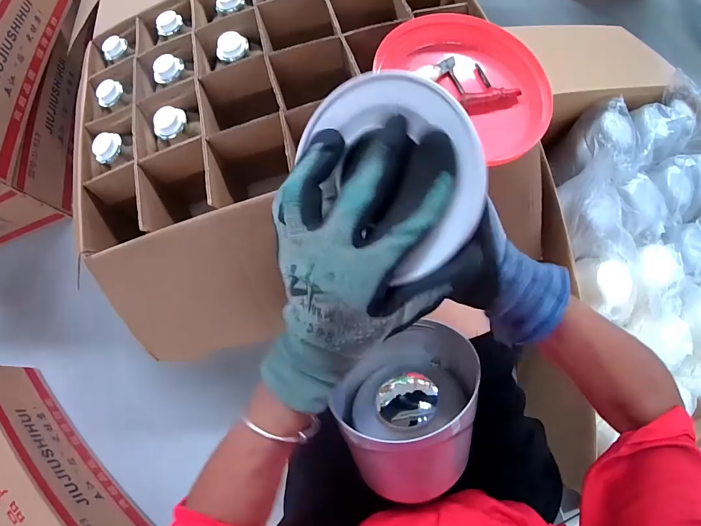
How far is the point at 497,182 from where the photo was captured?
51.0cm

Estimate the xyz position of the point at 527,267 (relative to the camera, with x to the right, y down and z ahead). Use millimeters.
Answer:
(116, 3, 245)

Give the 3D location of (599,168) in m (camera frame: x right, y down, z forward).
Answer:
(0.407, -0.148, 0.545)

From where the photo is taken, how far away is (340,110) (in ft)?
0.79

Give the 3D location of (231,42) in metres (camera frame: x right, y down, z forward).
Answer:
(-0.178, -0.343, 0.535)

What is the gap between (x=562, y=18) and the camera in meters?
1.06

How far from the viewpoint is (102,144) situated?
51.4cm

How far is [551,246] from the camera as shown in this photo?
22.67 inches

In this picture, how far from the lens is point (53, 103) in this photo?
2.940ft

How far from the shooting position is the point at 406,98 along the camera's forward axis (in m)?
0.22

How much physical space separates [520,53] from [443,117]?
37.3cm

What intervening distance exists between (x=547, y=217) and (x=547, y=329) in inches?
14.47

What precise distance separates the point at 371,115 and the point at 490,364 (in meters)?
0.28

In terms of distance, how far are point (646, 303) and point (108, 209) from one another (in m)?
0.94

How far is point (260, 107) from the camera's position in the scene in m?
0.57

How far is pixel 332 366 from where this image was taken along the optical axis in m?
0.25
